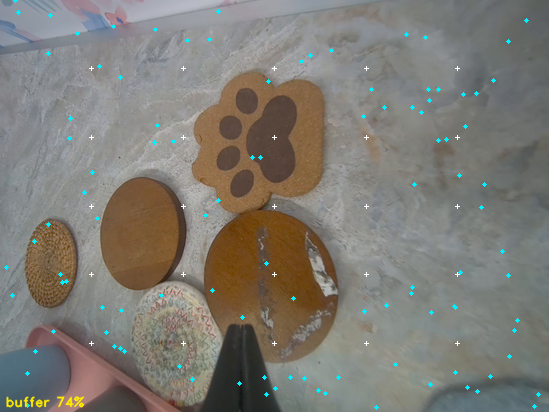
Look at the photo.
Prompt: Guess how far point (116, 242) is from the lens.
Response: 22.7 centimeters.

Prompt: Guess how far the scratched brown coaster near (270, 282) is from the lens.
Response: 18.4 centimeters.

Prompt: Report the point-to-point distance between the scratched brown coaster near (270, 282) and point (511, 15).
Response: 22.5 centimeters.

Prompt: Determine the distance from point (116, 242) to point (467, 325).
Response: 29.6 centimeters.

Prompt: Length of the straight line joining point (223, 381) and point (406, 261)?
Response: 14.9 centimeters.

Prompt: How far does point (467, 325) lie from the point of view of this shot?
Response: 16.1 centimeters.

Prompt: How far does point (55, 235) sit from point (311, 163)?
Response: 32.8 centimeters.

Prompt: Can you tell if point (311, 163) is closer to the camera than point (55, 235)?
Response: Yes.

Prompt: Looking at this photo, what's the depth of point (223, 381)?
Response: 6.3 centimeters.

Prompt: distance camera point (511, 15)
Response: 17.0 centimeters.

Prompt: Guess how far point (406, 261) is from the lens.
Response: 17.2 centimeters.

